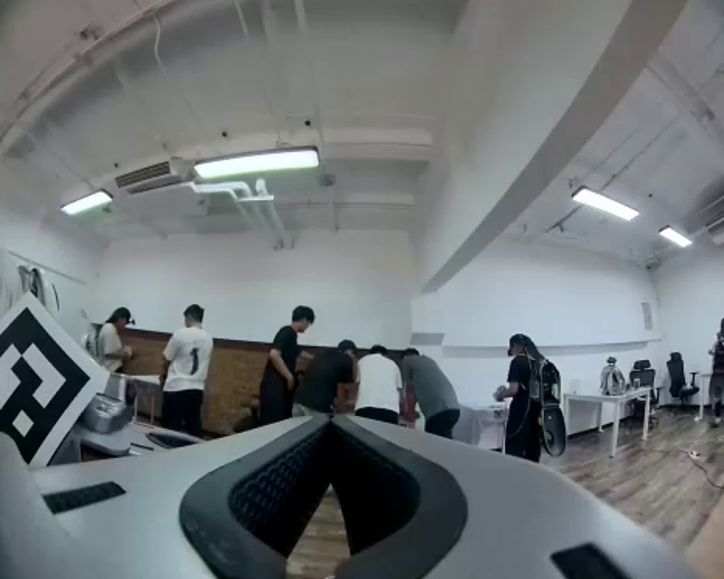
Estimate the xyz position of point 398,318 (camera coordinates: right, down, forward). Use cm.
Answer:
(48.8, 38.8, 310.3)

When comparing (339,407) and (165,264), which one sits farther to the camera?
(165,264)

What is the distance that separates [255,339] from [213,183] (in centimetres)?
199.8

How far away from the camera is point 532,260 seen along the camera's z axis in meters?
3.564

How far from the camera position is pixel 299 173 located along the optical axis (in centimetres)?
264.8

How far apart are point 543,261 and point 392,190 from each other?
284.1cm

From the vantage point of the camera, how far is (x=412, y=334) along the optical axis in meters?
2.873

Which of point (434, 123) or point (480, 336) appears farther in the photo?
point (480, 336)

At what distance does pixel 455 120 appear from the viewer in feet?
5.685

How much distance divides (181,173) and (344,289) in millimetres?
2437

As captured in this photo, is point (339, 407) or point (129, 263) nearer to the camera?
point (339, 407)

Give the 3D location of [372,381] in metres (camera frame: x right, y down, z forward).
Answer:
(0.096, 0.769, 1.897)

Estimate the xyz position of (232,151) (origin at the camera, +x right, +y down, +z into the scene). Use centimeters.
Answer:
(-153.6, -173.6, 240.2)

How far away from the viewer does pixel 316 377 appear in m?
1.947

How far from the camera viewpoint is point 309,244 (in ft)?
11.144

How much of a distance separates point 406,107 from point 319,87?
85.9cm

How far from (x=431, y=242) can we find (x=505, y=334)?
1834 millimetres

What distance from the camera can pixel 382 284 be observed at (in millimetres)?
3250

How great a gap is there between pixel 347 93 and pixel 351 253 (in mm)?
2009

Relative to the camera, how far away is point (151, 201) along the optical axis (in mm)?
2132

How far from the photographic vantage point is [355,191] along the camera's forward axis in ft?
9.980
